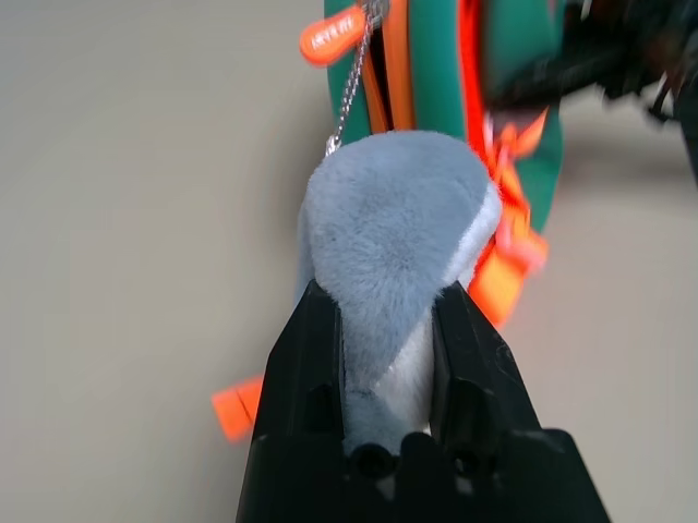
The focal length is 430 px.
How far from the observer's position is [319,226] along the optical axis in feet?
0.358

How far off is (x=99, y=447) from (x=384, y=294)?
0.215 m

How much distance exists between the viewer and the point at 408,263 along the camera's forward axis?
10.1cm

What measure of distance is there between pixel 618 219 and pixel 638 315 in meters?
0.090

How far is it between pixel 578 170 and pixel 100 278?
39.2 centimetres

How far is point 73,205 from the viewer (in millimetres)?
332

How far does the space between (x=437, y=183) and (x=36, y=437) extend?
0.255 m

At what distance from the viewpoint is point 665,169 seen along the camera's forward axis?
384mm

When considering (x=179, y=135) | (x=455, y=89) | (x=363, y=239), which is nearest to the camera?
(x=363, y=239)

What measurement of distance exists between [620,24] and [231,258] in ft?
0.909

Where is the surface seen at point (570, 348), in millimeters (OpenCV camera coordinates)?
(141, 53, 276)

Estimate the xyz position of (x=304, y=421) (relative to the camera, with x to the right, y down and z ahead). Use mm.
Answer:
(-7, 25, 69)

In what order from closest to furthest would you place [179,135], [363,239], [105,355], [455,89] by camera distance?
1. [363,239]
2. [455,89]
3. [105,355]
4. [179,135]

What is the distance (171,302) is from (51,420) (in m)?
0.091

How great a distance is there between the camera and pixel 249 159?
1.215 feet

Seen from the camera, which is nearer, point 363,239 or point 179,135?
point 363,239

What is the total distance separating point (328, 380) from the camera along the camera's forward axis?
2.98 inches

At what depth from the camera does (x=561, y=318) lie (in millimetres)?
289

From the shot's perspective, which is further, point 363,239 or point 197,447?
point 197,447

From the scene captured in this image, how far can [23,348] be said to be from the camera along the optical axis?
0.262 m

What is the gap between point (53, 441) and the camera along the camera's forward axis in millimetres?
231

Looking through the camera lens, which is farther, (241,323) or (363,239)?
(241,323)

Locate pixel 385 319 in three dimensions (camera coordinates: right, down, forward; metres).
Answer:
(0.008, 0.012, 0.095)
